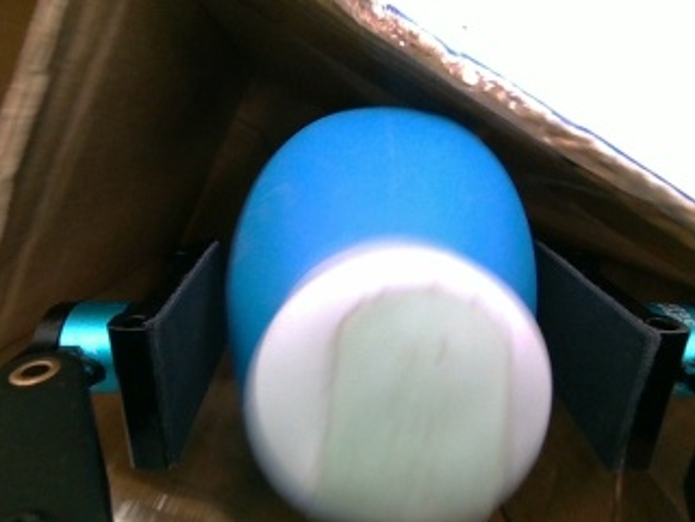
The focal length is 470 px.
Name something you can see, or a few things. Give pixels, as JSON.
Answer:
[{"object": "blue bottle", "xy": [383, 229]}]

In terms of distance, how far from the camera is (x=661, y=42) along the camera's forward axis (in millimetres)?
232

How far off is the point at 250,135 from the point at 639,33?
194 mm

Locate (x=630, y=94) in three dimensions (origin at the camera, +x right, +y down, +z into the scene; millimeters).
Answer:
(140, -82, 237)

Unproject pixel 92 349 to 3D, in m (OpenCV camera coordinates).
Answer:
(-0.041, 0.014, 0.075)

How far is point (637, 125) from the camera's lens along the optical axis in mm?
239

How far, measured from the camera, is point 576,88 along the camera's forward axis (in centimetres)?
23.5

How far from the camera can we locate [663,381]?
74 millimetres

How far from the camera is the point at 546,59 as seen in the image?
0.761 feet

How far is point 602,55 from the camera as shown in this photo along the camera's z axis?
0.233 m

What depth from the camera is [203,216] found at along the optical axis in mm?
230

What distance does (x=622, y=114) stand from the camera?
0.238 metres
